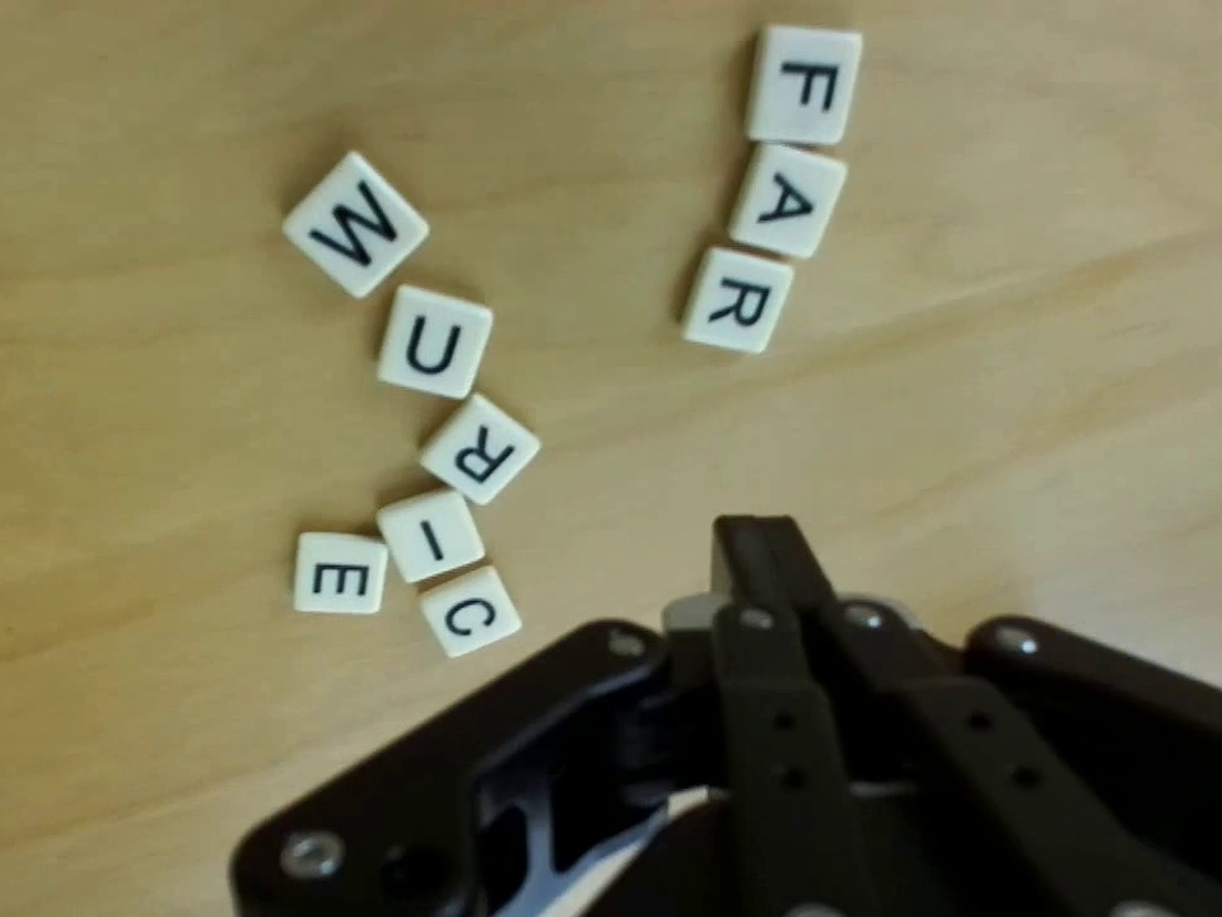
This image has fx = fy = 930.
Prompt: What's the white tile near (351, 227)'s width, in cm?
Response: 1.9 cm

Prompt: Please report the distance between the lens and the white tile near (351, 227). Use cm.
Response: Around 16.3 cm.

